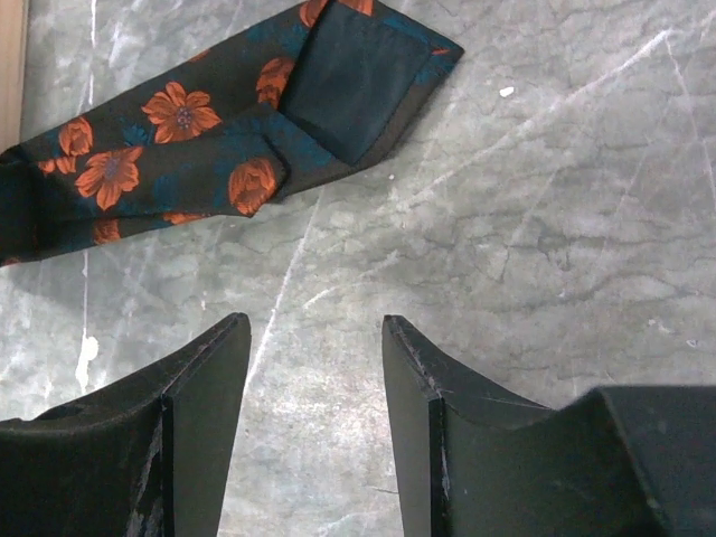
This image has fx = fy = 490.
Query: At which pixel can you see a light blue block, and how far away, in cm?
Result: The camera can't see the light blue block from here.
Query: How far off is the point at x=534, y=194 from the counter located at x=577, y=224?
Result: Approx. 1.7 centimetres.
Query: The point at x=168, y=282 closer than the point at x=235, y=145? Return a boolean.
Result: False
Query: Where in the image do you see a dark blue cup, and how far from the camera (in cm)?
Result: No dark blue cup in view, so I can't say.
